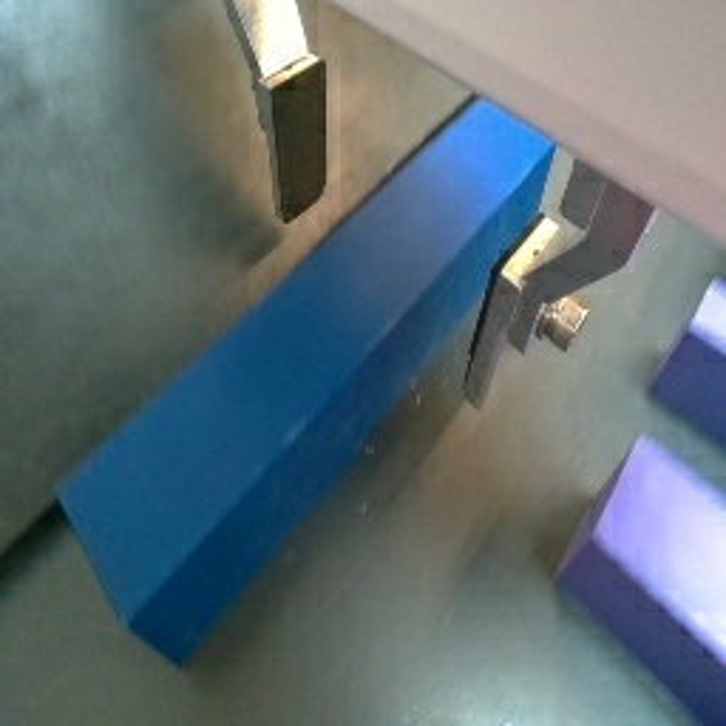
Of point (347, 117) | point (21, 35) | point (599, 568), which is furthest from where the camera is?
point (347, 117)

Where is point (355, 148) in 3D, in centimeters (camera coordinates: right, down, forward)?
(0.1, -7.8, 21.1)

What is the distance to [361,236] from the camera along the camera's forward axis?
6.21 inches

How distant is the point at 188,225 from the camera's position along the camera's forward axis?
169mm

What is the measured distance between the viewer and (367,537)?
0.145 metres

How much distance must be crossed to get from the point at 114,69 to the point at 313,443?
0.124 metres

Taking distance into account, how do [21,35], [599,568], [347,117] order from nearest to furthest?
[599,568] < [21,35] < [347,117]

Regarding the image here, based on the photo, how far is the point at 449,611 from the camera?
0.134m

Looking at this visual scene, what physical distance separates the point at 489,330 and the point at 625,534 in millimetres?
53

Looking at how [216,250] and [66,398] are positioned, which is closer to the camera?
[66,398]

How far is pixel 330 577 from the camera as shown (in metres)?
0.140

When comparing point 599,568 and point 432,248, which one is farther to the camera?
point 432,248

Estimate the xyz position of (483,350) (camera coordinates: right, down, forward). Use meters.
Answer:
(0.035, -0.003, 0.121)

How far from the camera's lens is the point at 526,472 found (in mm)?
155

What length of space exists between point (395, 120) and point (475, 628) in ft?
0.586

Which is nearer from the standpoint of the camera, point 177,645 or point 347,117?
point 177,645

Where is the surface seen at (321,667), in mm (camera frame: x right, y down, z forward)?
(-9, 65, 128)

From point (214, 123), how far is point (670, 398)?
19.1 cm

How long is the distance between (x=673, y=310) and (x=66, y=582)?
244 millimetres

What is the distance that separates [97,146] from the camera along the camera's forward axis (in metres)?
0.154

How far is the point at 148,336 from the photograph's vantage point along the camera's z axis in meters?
0.160

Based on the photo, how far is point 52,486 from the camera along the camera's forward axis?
0.143 meters
